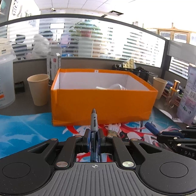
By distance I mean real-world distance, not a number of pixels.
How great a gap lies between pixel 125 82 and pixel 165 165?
44.1 centimetres

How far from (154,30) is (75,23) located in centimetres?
526.4

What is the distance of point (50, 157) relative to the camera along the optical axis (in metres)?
0.068

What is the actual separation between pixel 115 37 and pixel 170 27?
472.7 cm

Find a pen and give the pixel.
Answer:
[94, 120]

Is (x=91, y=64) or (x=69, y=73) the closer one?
(x=69, y=73)

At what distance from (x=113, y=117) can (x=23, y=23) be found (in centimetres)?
55.5

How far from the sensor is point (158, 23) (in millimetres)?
3669

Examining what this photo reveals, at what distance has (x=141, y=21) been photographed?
4206mm

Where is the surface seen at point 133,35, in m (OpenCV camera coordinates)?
(0.198, -0.347, 0.532)

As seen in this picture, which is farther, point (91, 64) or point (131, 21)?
point (131, 21)

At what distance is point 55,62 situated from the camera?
424 millimetres

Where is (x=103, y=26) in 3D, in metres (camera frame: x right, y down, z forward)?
(0.028, -0.351, 0.472)

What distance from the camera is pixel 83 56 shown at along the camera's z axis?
1.704 ft

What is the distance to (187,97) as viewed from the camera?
1.071 ft

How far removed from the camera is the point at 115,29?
0.493 meters

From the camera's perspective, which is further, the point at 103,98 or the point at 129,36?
the point at 129,36

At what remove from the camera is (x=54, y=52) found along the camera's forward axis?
44.1 cm
